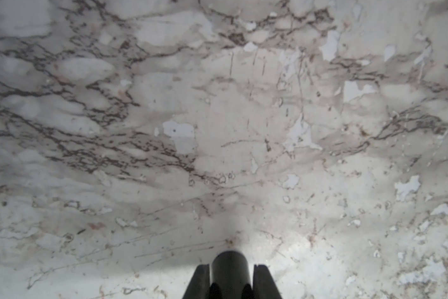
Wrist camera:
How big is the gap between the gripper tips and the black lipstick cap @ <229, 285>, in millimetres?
8

